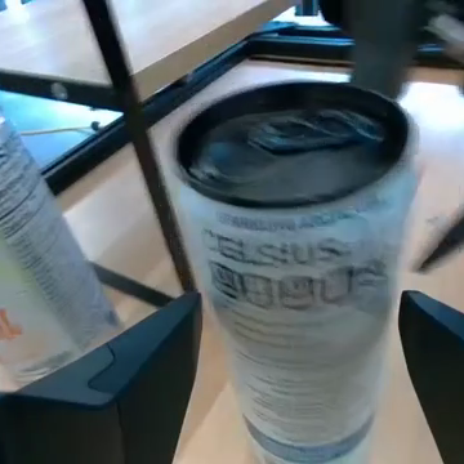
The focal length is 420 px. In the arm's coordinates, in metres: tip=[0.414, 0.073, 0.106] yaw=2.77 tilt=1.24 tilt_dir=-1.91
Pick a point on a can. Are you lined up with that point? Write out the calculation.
Can: at (294, 245)
Where the gripper would land if it went straight down: (295, 309)
Offset right in the image ≈ 0.000 m
Offset up in the image ≈ -0.011 m, ignoring height (the point only appears above the landing spot because of the viewpoint)
Image right, in the arm's axes = (cos(yaw), sin(yaw)) = (cos(2.77), sin(2.77)) = (-0.932, 0.363)
Image up, in the arm's axes = (-sin(yaw), cos(yaw)) = (-0.363, -0.932)
Move = offset right * image right + offset up * image up = 0.000 * (-0.932, 0.363) + (-0.011) * (-0.363, -0.932) = (0.004, 0.010) m
New position = tip + move = (0.414, 0.073) + (0.004, 0.010) = (0.418, 0.083) m
Length of the move = sqrt(0.004^2 + 0.010^2) = 0.011 m
Lined up (within 0.02 m)? 0.011 < 0.02, so yes
